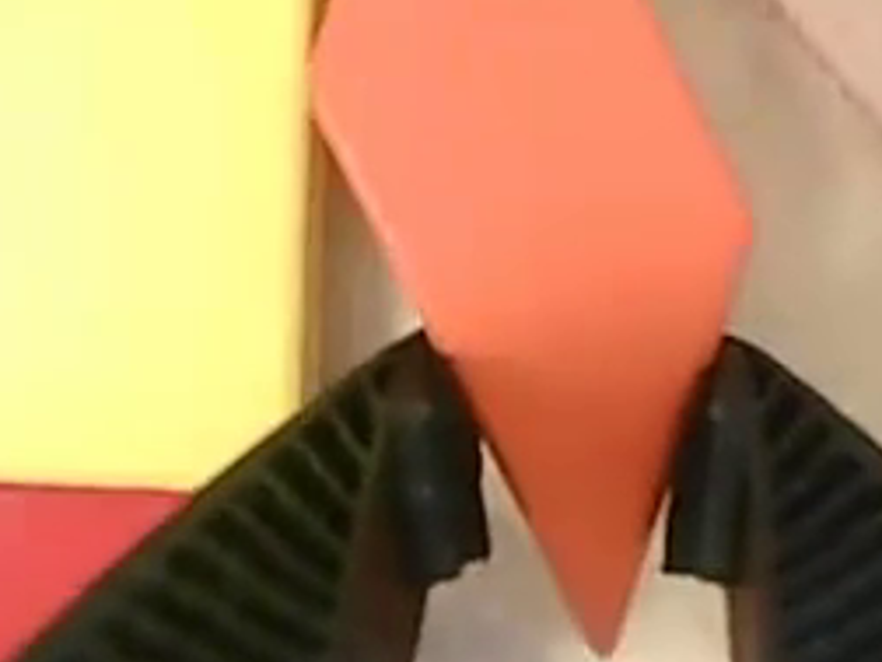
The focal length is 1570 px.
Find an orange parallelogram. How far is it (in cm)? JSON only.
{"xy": [530, 141], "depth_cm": 11.5}
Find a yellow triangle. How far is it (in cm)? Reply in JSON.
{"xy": [12, 176], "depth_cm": 11.9}
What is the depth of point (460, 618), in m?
0.140
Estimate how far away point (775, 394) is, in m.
0.116
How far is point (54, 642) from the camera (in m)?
0.088
